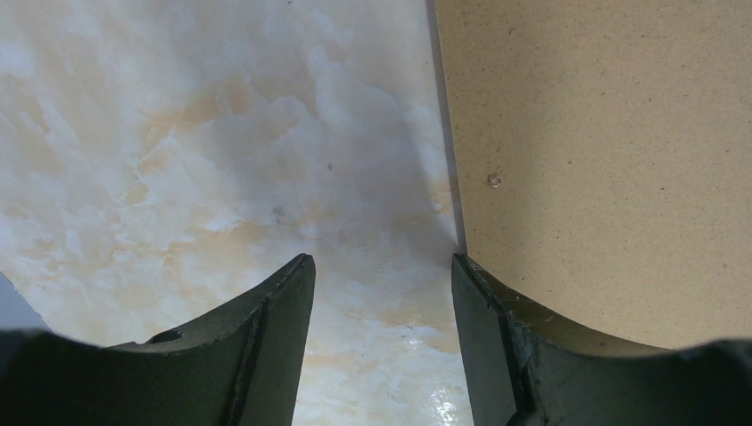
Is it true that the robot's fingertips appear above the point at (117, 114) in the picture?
No.
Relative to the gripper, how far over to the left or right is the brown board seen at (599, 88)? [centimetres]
It's 6.5 centimetres right.
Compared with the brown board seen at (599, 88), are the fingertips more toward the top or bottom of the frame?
The fingertips are nearer the bottom of the frame than the brown board seen at (599, 88).
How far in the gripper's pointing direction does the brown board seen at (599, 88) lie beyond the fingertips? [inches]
0.8 inches more.
